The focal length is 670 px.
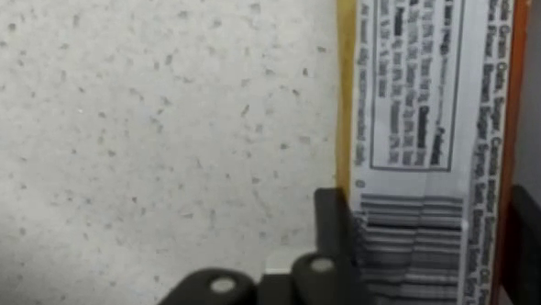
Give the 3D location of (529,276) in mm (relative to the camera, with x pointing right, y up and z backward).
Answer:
(55, -26, -141)

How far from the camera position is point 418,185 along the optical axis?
15.6 centimetres

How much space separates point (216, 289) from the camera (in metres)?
0.117

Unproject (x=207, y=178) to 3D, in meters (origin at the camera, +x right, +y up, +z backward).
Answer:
(-0.021, -0.009, -0.232)

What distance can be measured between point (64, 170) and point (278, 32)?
94mm

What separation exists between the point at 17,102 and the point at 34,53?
0.019 m

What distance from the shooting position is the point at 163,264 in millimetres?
246

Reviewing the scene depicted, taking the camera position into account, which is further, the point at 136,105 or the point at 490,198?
the point at 136,105

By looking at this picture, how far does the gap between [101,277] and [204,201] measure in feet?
0.175

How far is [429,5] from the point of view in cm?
14.6

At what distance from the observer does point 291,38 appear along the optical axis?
21.1cm

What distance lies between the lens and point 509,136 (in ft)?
0.504

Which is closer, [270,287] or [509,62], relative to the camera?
[270,287]

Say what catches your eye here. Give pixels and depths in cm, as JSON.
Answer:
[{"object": "bar", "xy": [422, 55], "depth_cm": 14.9}]

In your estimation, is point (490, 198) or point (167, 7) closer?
point (490, 198)

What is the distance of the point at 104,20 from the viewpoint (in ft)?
0.737

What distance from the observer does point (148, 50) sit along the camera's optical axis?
0.734ft
